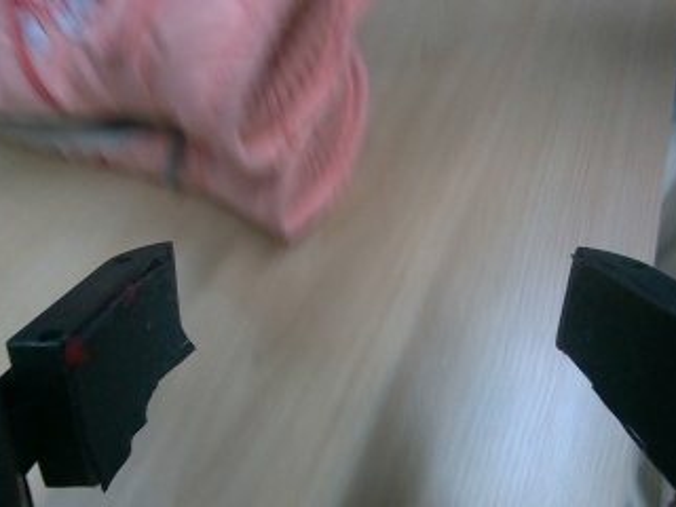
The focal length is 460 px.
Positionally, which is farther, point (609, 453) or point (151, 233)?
point (151, 233)

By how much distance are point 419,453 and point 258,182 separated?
0.111 m

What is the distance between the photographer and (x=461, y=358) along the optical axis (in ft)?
0.546

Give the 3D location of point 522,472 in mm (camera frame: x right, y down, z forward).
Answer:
(59, 70, 147)

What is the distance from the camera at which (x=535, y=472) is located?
0.147 metres

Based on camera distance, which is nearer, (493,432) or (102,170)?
(493,432)

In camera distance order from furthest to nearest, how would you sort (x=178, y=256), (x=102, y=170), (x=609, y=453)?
(x=102, y=170) > (x=178, y=256) > (x=609, y=453)

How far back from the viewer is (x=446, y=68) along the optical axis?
250 millimetres

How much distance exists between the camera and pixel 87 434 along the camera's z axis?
64 millimetres

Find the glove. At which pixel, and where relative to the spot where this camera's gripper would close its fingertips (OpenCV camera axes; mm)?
(199,108), offset (-52, -55, 35)

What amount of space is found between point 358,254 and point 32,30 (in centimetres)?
14.9

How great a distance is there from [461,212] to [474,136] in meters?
0.048

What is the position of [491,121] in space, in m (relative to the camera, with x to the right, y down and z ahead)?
(0.076, -0.066, 0.229)

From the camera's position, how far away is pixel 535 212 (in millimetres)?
201

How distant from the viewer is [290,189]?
0.183m

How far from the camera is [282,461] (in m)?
0.148

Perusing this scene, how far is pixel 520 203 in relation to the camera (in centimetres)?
20.3

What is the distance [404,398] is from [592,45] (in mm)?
231
